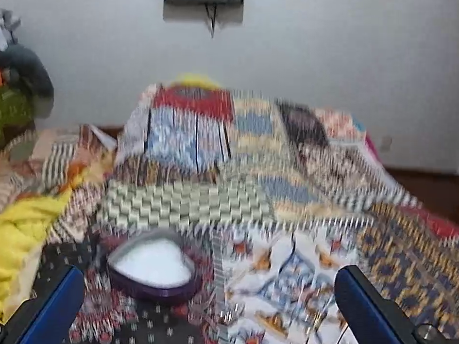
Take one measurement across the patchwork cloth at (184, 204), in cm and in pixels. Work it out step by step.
Physical size ≈ 25.1 cm
Endpoints: (102, 204), (269, 204)
Size in pixels = 269 − 102 = 167 px
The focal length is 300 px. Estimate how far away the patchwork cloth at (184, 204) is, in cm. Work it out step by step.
Distance from the camera = focal length × physical size / size in pixels = 300 × 25.1 / 167 = 45.1 cm
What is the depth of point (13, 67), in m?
1.25
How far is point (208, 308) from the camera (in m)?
0.30
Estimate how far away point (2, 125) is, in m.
1.28
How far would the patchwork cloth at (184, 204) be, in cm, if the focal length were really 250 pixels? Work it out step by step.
Distance from the camera = focal length × physical size / size in pixels = 250 × 25.1 / 167 = 37.6 cm
